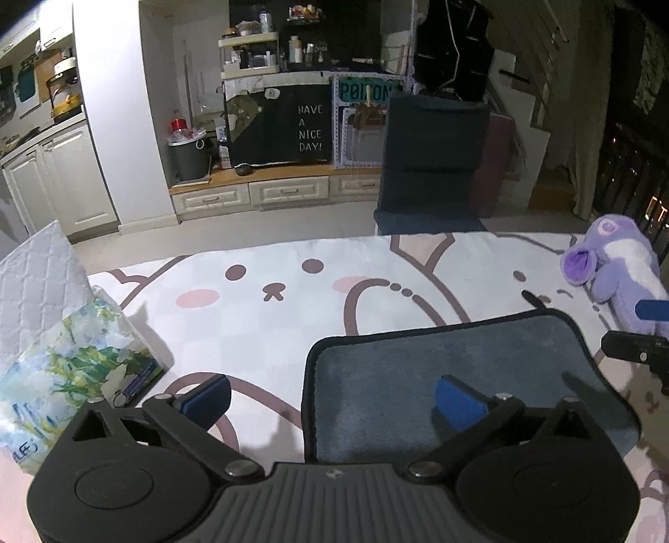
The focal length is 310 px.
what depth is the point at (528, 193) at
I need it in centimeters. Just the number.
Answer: 199.8
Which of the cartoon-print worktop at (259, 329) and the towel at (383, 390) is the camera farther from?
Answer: cartoon-print worktop
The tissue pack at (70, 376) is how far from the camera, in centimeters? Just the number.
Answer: 16.4
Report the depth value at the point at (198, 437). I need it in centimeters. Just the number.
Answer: 7.2
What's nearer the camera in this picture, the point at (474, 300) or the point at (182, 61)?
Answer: point at (474, 300)
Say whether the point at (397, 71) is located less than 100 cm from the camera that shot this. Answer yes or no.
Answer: No.
